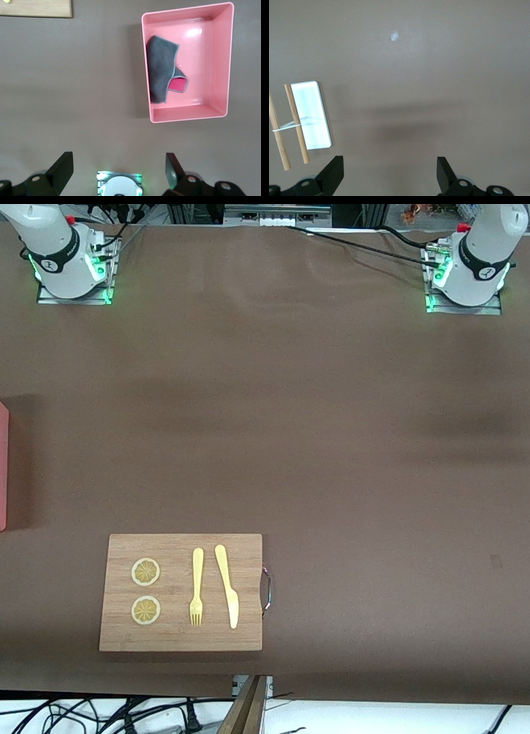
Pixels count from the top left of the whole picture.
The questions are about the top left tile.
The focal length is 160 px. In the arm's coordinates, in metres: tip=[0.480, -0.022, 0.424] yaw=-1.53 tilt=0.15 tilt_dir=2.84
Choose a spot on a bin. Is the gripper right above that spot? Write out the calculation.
Bin: pixel (228, 61)
Spot straight below the gripper: (133, 85)
Error right in the picture ~ 0.280 m
Error up in the picture ~ 0.082 m
Picture right, in the arm's axes = (cos(yaw), sin(yaw)) = (cos(-1.53), sin(-1.53)) = (0.041, -0.999)
Picture up, in the arm's axes = (-sin(yaw), cos(yaw)) = (0.999, 0.041)
Move = error right * picture right + error up * picture up = 0.280 * (0.041, -0.999) + 0.082 * (0.999, 0.041) = (0.093, -0.276) m
New position = tip + move = (0.480, -0.022) + (0.093, -0.276) = (0.573, -0.298) m
Length of the move = sqrt(0.093**2 + (-0.276)**2) = 0.291 m
Lined up (within 0.02 m)? 0.291 >= 0.02, so no
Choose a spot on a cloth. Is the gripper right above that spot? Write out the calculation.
Cloth: pixel (159, 69)
Spot straight below the gripper: (133, 85)
Error right in the picture ~ 0.089 m
Error up in the picture ~ 0.056 m
Picture right, in the arm's axes = (cos(yaw), sin(yaw)) = (cos(-1.53), sin(-1.53)) = (0.041, -0.999)
Picture up, in the arm's axes = (-sin(yaw), cos(yaw)) = (0.999, 0.041)
Move = error right * picture right + error up * picture up = 0.089 * (0.041, -0.999) + 0.056 * (0.999, 0.041) = (0.060, -0.087) m
New position = tip + move = (0.480, -0.022) + (0.060, -0.087) = (0.540, -0.109) m
Length of the move = sqrt(0.060**2 + (-0.087)**2) = 0.106 m
Lined up (within 0.02 m)? 0.106 >= 0.02, so no
